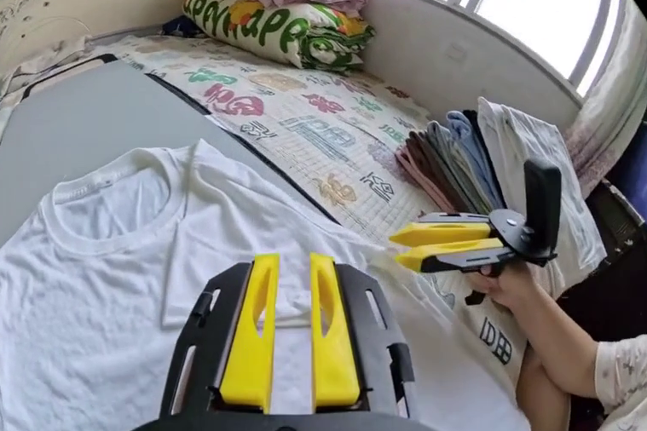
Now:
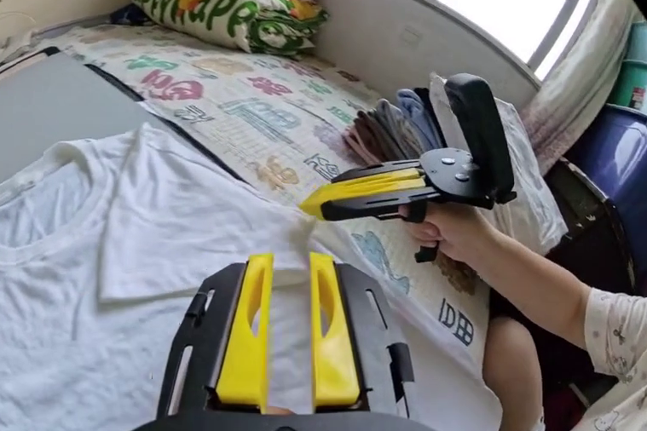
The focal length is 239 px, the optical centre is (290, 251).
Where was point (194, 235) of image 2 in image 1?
[265, 243]
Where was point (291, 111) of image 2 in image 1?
[346, 129]
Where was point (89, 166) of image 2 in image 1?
[167, 173]
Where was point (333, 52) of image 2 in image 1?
[381, 68]
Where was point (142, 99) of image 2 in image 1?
[209, 112]
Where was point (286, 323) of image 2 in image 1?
hidden
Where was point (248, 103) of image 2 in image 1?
[306, 121]
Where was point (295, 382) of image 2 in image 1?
hidden
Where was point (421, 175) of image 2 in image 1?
moved
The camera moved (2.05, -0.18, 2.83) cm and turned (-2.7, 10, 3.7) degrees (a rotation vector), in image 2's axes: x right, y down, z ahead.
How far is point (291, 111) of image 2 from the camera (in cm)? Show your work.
Match in image 1: (346, 129)
Lens distortion: too large to triangulate
Depth by eye ≈ 49.5 cm
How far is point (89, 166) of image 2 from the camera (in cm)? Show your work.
Match in image 1: (167, 173)
Lens distortion: too large to triangulate
Depth by eye ≈ 22.1 cm
